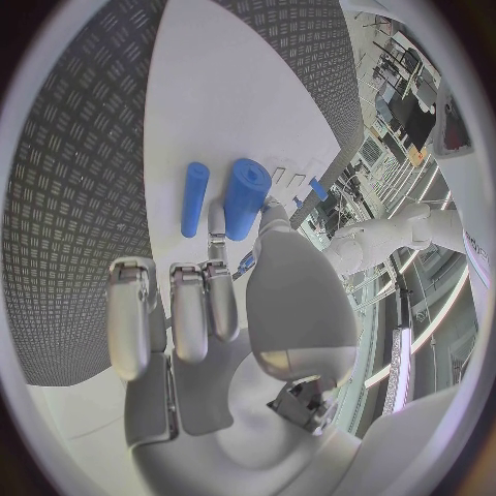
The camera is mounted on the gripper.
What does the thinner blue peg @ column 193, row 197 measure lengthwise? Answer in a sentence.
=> It's 47mm long.
